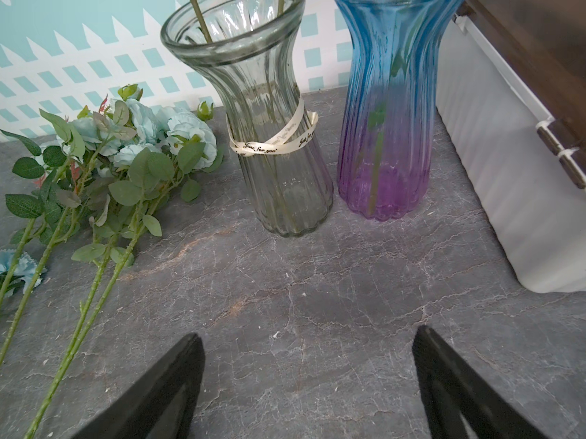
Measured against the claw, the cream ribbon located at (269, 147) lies left.
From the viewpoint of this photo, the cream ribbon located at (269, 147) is 20.8 cm away.
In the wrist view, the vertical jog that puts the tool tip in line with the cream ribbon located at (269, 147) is 4.1 cm up.
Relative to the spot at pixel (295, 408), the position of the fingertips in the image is higher.
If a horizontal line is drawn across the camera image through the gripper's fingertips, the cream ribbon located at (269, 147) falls above it.
